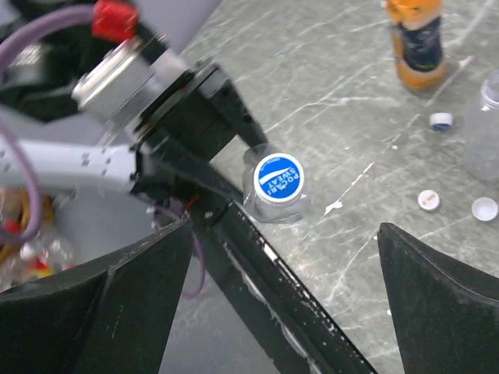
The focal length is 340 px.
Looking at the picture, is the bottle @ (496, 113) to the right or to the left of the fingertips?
Right.
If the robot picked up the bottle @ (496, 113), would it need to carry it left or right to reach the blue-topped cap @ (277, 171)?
Left.
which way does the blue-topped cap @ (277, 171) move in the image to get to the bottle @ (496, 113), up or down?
Up.
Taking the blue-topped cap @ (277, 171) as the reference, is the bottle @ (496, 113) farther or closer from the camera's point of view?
Farther.
